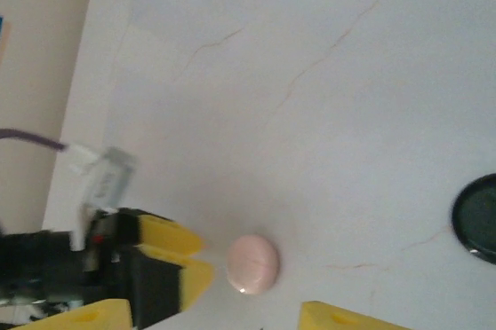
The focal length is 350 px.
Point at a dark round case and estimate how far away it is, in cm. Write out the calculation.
Pixel: (478, 219)
Opposite edges: (473, 181), (473, 255)
Span in the image = 255 − 181 = 74 px
True span ≈ 4.0 cm
Distance from the camera = focal length × true span ÷ span in the image = 350 × 4.0 ÷ 74 = 18.9 cm
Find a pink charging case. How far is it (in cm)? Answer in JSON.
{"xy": [252, 263], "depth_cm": 29.4}
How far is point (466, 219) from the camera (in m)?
0.19
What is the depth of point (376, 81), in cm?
25.1
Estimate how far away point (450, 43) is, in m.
0.22
